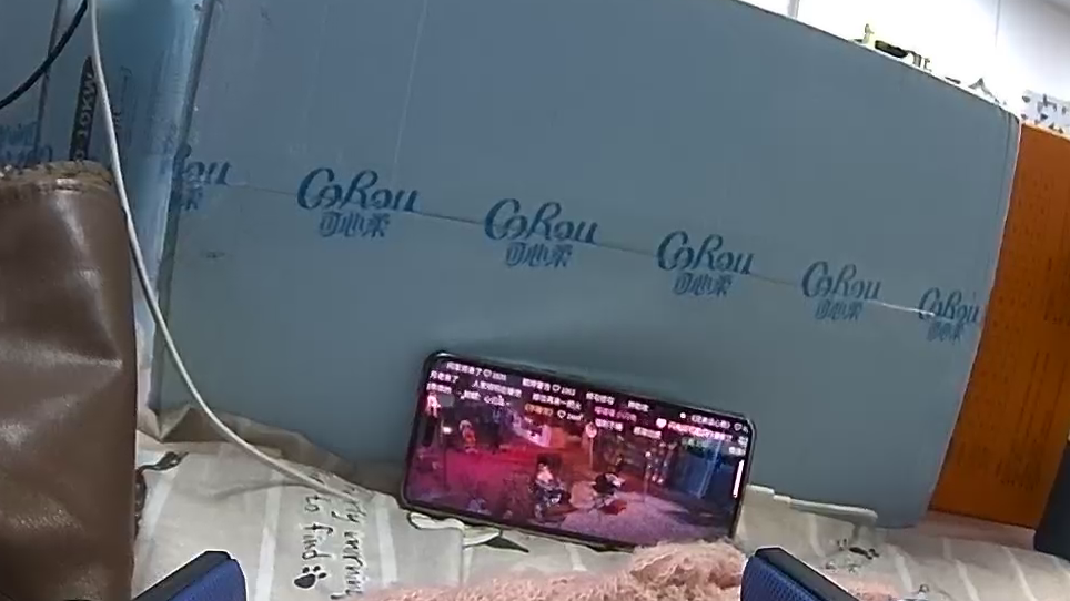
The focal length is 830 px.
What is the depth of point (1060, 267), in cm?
48.4
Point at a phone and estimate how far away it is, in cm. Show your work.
Location: (526, 448)
Endpoints: (412, 428), (742, 491)
Apparent size = √((742 - 412)² + (491 - 428)²) = 336 px
Real size ≈ 15.9 cm
Depth = focal length · real size / apparent size = 830 · 15.9 / 336 = 39.3 cm
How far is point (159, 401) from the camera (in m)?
0.371
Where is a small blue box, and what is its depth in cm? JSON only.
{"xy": [452, 138], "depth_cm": 36.6}
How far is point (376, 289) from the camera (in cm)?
37.7
